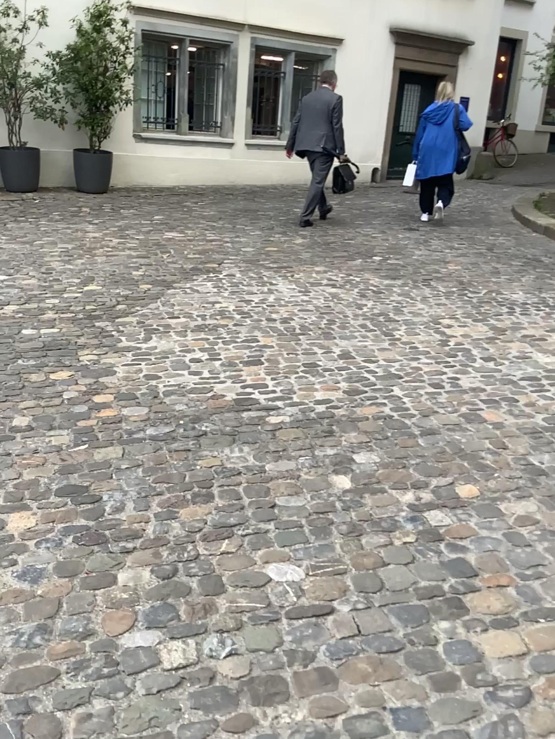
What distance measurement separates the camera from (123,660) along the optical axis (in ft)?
5.92

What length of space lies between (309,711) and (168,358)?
7.98ft

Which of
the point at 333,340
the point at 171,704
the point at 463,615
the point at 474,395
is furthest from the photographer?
the point at 333,340

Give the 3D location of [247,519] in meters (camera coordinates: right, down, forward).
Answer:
(-0.10, 0.50, 2.43)

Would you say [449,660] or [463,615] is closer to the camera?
[449,660]

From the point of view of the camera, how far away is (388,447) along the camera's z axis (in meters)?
2.97

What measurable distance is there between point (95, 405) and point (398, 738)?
80.5 inches

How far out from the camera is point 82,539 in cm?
227

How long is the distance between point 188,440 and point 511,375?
1806mm

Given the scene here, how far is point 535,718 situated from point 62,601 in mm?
1229

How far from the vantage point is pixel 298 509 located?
8.21ft

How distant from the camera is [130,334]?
4225mm

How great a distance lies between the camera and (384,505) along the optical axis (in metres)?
2.55

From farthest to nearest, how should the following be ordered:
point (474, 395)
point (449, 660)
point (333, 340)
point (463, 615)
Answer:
point (333, 340) → point (474, 395) → point (463, 615) → point (449, 660)

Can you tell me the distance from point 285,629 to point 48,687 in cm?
61

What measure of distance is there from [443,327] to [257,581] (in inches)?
112

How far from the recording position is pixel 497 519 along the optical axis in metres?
2.47

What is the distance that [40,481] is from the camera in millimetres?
2595

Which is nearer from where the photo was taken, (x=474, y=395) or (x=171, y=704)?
(x=171, y=704)

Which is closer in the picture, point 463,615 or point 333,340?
point 463,615

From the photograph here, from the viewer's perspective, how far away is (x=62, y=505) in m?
2.45

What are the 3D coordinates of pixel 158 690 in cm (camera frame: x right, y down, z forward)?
(-28, 75, 172)

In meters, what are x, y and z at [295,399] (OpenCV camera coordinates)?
(0.08, 0.14, 3.41)
